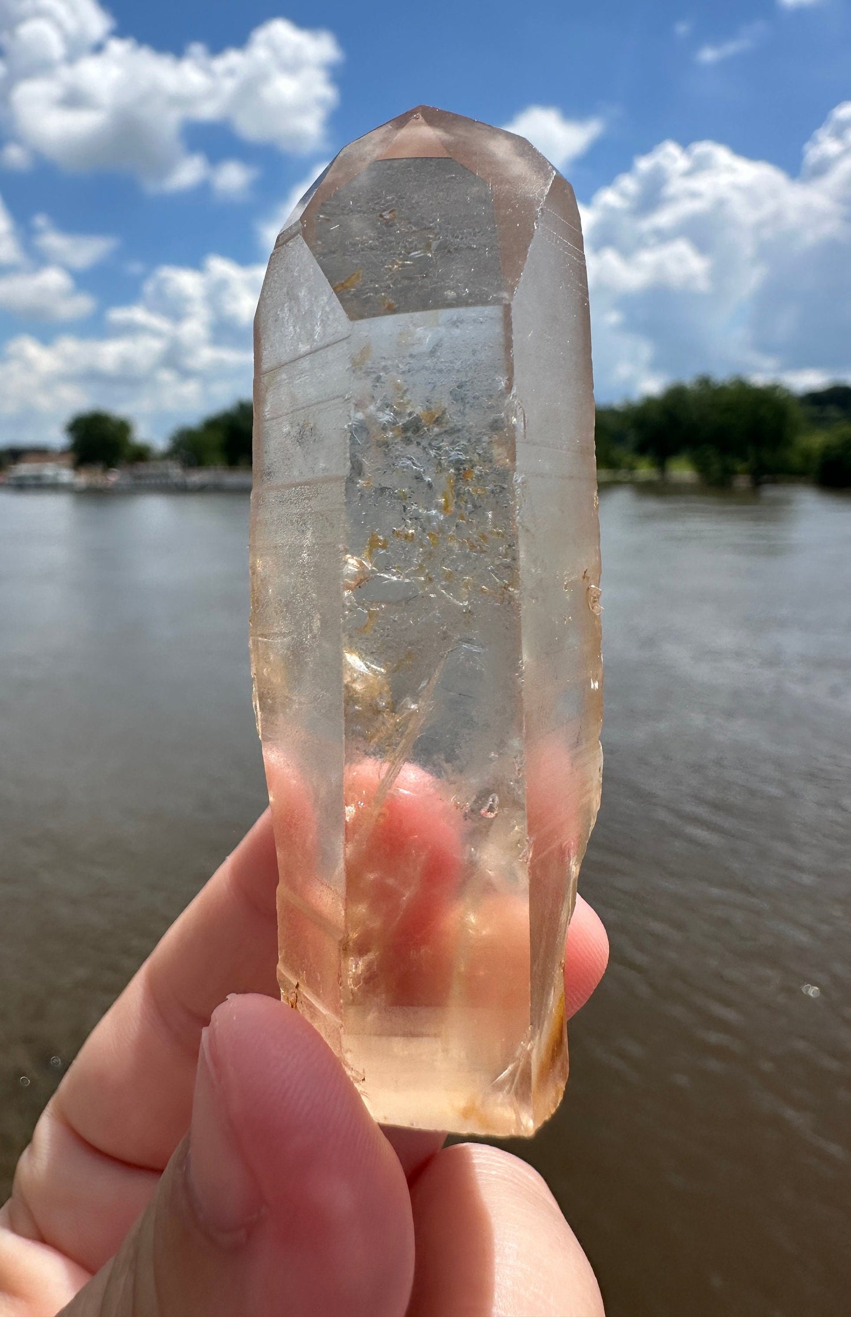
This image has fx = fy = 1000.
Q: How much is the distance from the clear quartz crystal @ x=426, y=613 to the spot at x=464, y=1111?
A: 42mm
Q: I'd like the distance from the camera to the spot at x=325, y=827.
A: 85mm
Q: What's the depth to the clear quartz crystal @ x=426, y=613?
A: 80mm
